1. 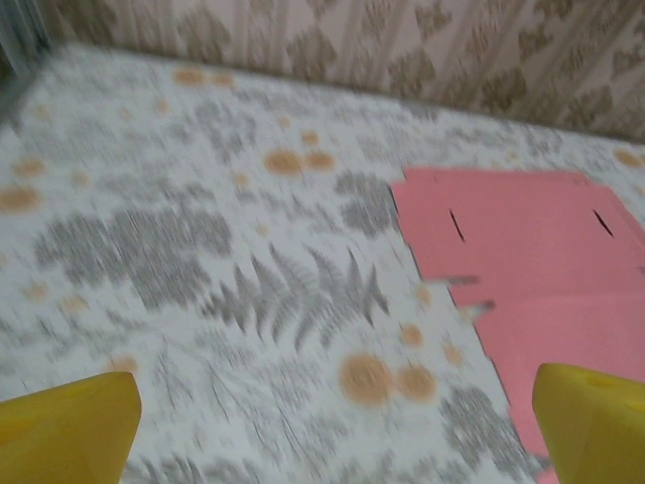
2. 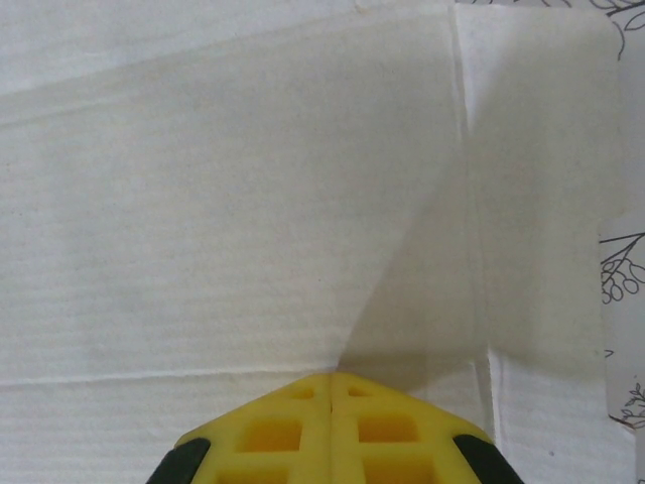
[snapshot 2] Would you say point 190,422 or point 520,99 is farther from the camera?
Point 190,422 is deeper.
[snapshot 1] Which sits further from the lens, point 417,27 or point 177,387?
Point 417,27, it's more distant.
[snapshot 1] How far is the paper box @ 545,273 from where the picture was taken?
It's roughly 39.9 centimetres from the lens.
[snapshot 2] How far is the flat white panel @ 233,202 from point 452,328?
approx 5.7 centimetres
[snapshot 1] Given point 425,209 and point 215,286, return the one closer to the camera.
Pretty sure it's point 215,286.
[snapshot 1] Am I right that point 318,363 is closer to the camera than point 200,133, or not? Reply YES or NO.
YES
